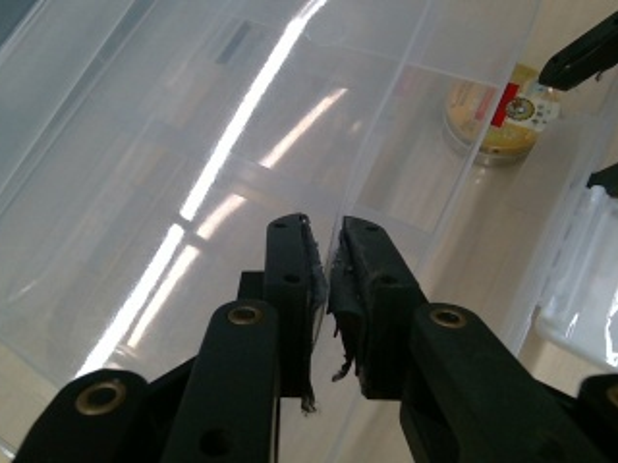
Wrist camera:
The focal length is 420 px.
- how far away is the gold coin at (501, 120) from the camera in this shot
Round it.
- That's 28 centimetres.
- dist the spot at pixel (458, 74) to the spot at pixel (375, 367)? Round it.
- About 30 centimetres, straight-line.
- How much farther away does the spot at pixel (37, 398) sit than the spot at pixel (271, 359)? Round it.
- The spot at pixel (37, 398) is 22 centimetres farther back.
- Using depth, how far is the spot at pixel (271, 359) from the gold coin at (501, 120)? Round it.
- About 27 centimetres.
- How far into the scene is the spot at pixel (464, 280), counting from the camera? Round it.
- Depth: 27 centimetres.
